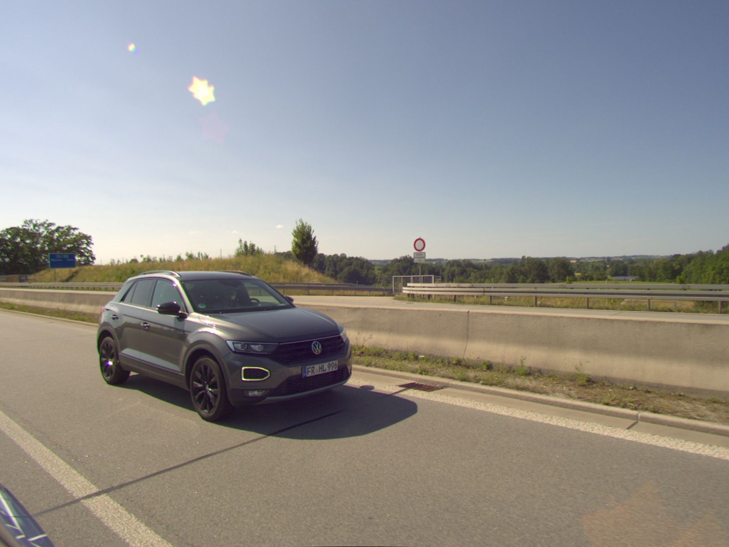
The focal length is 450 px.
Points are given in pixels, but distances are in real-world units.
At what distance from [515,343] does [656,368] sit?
5.83 feet

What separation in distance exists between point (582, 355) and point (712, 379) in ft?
4.59

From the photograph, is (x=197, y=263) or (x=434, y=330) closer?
(x=434, y=330)

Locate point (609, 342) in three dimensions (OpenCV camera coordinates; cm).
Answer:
(318, 87, 591)

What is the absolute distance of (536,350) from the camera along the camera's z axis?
6.52m

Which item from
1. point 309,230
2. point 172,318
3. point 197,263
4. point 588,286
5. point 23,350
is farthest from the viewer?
point 197,263

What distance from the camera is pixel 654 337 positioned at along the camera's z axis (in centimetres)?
561

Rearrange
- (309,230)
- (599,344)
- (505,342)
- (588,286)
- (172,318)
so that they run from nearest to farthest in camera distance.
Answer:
(599,344), (505,342), (172,318), (588,286), (309,230)

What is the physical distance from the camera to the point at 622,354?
19.1 ft

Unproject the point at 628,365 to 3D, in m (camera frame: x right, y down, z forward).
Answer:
(3.31, 1.12, 5.72)

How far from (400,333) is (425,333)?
1.84 feet

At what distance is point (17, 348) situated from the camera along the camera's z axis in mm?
10361

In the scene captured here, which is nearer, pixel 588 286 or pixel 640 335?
pixel 640 335

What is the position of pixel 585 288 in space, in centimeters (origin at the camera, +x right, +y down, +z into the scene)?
(846, 55, 1747)

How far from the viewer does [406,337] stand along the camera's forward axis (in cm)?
798

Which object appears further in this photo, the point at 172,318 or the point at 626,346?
the point at 172,318

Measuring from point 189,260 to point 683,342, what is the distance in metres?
64.1

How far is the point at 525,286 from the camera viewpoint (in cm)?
1896

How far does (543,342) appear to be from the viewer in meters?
6.48

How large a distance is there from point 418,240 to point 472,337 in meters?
18.6

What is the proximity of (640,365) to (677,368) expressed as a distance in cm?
39

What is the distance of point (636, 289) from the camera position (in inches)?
644

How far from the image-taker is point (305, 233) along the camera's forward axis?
45850 millimetres
